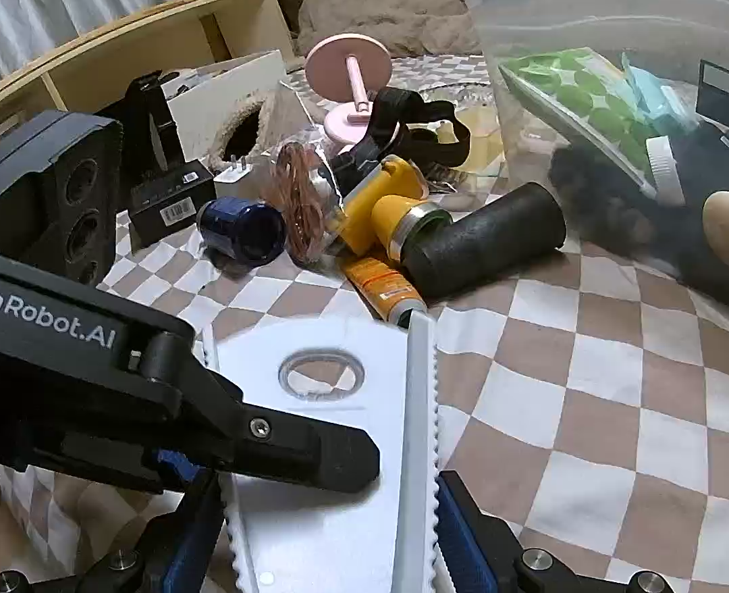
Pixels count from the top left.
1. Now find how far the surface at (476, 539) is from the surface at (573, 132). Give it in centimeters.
Close to 25.7 cm.
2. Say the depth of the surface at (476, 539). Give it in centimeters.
That's 7.8 cm.
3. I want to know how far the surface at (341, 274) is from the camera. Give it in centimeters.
Roughly 29.1 cm from the viewpoint.
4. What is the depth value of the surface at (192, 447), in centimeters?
Looks like 8.2 cm.
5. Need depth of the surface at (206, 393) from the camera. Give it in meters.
The depth is 0.080 m.
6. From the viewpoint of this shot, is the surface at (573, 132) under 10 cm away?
Nope.
